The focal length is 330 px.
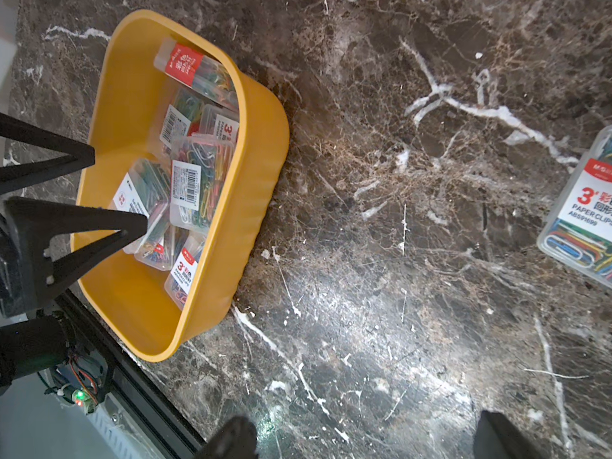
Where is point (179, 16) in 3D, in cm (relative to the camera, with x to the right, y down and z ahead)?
(-11.7, -19.1, 35.5)

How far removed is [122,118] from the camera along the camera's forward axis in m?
0.33

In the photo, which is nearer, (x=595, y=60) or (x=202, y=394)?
(x=595, y=60)

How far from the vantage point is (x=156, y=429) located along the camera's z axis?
42.5 centimetres

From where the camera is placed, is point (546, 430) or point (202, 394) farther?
point (202, 394)

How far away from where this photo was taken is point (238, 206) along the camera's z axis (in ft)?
0.85

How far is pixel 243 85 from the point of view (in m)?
0.23

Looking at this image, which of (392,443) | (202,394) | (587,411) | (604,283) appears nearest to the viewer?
(604,283)

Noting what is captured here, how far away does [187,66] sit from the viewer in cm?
26.9

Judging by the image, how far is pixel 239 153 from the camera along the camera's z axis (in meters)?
0.23

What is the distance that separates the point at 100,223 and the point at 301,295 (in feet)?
0.49

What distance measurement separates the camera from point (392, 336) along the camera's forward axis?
0.25 metres

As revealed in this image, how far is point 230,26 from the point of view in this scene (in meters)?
0.32

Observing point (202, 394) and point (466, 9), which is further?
point (202, 394)

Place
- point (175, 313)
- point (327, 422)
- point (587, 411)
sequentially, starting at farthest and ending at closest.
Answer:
point (175, 313) → point (327, 422) → point (587, 411)

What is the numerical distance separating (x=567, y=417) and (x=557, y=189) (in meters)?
0.14

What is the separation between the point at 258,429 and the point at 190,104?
0.29m

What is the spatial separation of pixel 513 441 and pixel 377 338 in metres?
0.19

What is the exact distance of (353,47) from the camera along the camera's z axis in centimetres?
25.1

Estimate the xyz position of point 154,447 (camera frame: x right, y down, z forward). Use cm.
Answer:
(-17.7, 24.6, 43.2)

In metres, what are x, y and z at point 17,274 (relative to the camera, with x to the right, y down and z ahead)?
(-0.159, 0.024, 0.220)

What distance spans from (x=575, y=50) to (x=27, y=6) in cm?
64.0

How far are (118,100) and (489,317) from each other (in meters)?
0.34
